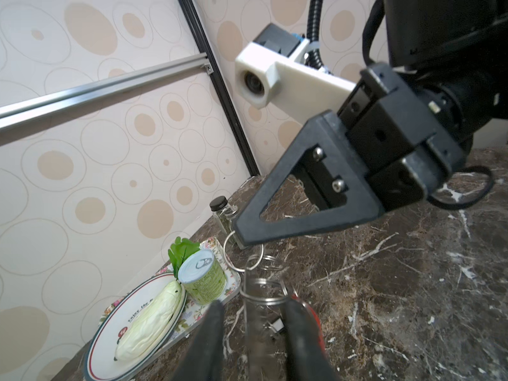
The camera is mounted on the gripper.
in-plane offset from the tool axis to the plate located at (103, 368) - 242mm left, 313mm down
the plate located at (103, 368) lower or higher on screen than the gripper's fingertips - lower
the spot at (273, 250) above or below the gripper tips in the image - above
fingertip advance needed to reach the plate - 132mm
